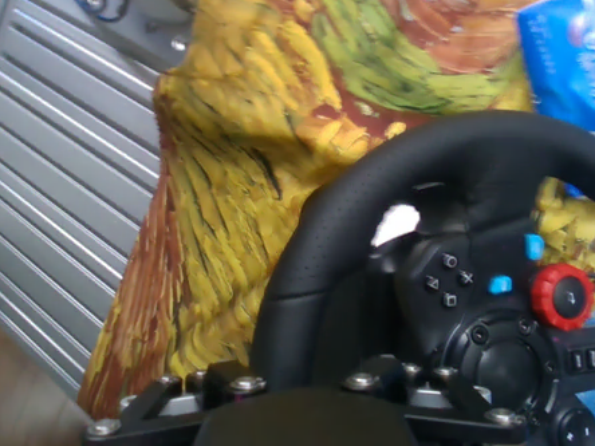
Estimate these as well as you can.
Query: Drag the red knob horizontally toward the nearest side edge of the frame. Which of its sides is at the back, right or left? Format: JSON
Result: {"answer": "left"}
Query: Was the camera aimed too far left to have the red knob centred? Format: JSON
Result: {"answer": "yes"}
